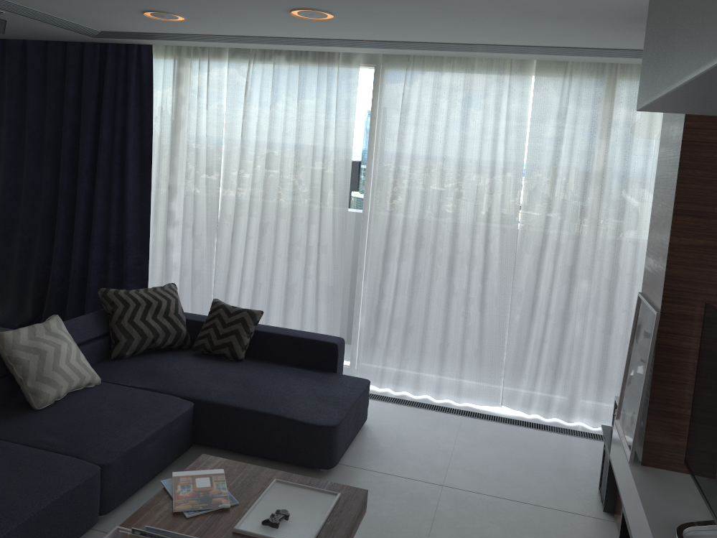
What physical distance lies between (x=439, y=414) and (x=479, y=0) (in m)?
2.89

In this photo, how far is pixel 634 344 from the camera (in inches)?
128

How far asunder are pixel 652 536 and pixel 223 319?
2.98m

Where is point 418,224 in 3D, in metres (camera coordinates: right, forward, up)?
(0.45, 4.71, 0.33)

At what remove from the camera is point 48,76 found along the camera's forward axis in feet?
17.5

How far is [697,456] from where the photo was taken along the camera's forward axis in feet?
8.61

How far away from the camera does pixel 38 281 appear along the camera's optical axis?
18.6 feet

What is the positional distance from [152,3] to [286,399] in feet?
7.97

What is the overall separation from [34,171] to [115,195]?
841mm

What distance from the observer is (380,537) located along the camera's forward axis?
123 inches

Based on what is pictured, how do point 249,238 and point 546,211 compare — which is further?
point 249,238

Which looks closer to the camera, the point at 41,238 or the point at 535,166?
the point at 535,166

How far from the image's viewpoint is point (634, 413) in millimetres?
3030

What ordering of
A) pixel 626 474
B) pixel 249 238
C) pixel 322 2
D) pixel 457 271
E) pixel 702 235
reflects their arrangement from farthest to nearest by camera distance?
pixel 249 238 > pixel 457 271 > pixel 322 2 > pixel 626 474 > pixel 702 235

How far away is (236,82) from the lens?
5.01 metres

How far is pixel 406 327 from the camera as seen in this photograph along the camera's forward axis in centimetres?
485

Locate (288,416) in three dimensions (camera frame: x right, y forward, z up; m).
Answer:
(-0.39, 3.66, -0.83)

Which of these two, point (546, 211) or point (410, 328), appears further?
point (410, 328)

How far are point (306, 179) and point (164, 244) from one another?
4.60 ft

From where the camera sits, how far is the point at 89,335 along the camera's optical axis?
416 cm

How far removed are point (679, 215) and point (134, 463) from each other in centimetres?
279

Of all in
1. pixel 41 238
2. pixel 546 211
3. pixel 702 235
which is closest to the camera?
pixel 702 235

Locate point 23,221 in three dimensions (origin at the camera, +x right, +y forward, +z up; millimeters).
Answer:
(-2969, 5616, 422)
